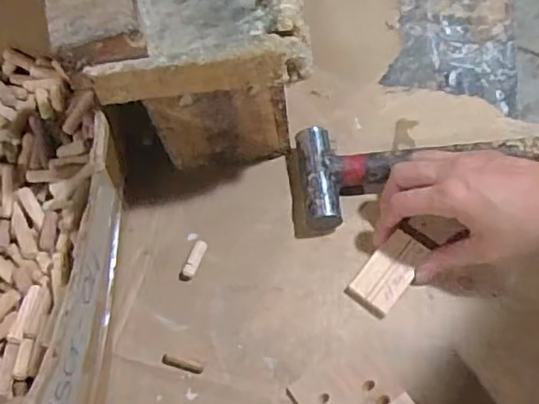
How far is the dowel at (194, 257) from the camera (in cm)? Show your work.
Edges: (203, 240), (186, 276)
Real size ~ 3.1 cm
Apparent size = sqrt((203 - 186)**2 + (276 - 240)**2) = 40 px
Focal length ~ 600 px
Distance = focal length * real size / apparent size = 600 * 3.1 / 40 = 46.5 cm
